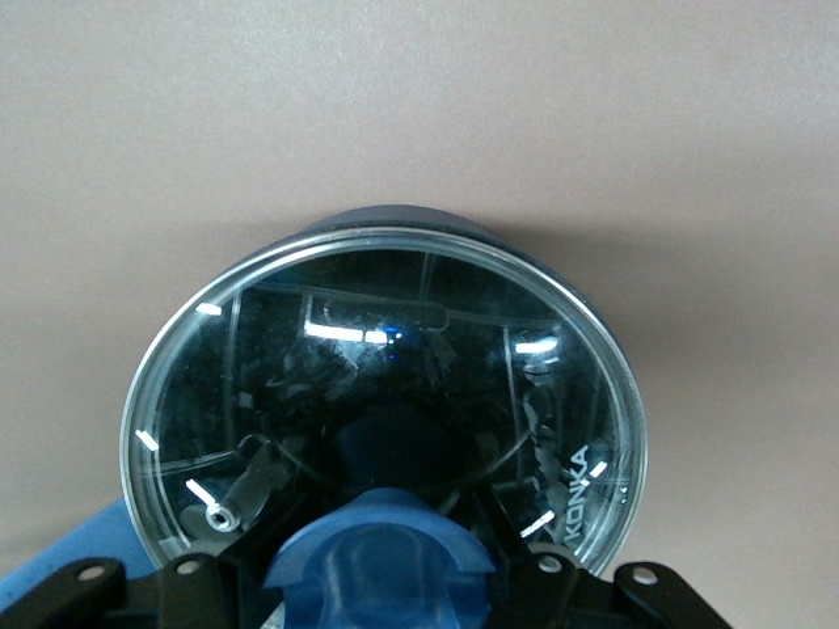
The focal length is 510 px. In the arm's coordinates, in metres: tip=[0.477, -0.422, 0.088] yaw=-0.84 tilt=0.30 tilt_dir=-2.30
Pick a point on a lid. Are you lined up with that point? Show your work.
Lid: pixel (395, 392)
Going straight down, the gripper lands at: (391, 512)
Gap right in the picture ≈ 0.002 m
Gap up in the picture ≈ 0.023 m
Picture right, in the arm's axes = (cos(yaw), sin(yaw)) = (cos(-0.84), sin(-0.84)) = (0.667, -0.745)
Picture up, in the arm's axes = (-sin(yaw), cos(yaw)) = (0.745, 0.667)
Move = gap right * picture right + gap up * picture up = 0.002 * (0.667, -0.745) + 0.023 * (0.745, 0.667) = (0.018, 0.014) m
Target = tip + move = (0.477, -0.422) + (0.018, 0.014) = (0.495, -0.408) m
Distance to move = sqrt(0.018^2 + 0.014^2) = 0.023 m
Lined up (within 0.02 m)? 0.023 >= 0.02, so no
